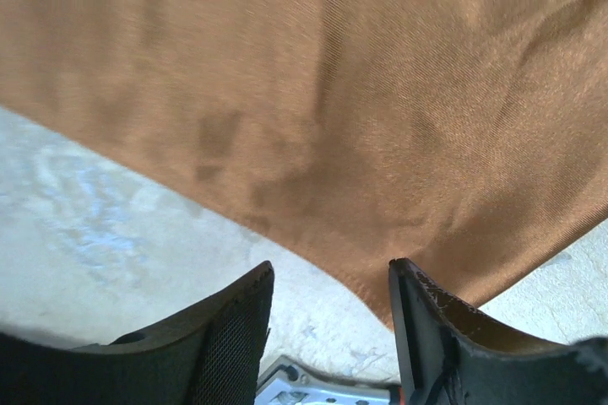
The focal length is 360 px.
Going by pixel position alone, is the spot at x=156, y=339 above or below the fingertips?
Below
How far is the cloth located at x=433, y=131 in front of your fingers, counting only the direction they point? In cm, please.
About 2.8 cm
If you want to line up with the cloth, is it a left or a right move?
Right
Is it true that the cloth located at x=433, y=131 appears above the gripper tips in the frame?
Yes
